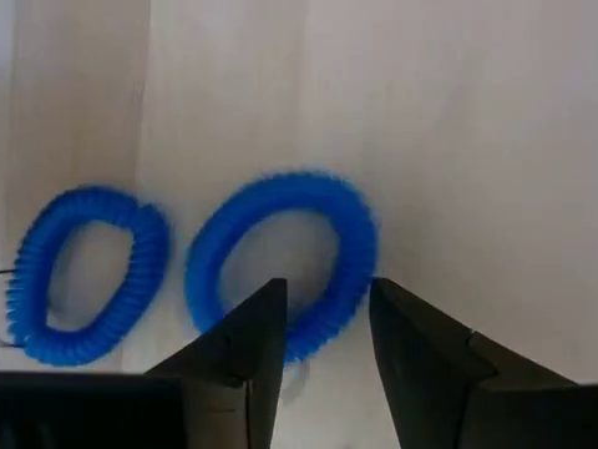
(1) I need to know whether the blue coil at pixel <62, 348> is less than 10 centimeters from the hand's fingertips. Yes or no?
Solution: Yes
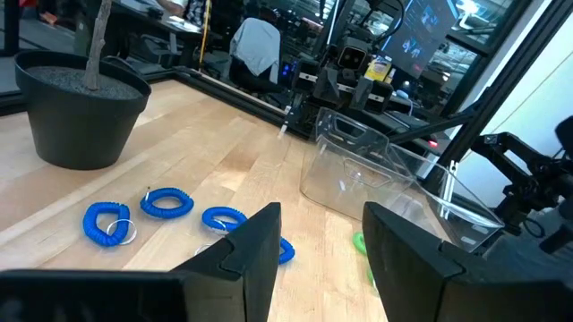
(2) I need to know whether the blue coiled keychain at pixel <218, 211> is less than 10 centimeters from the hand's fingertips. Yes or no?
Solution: No
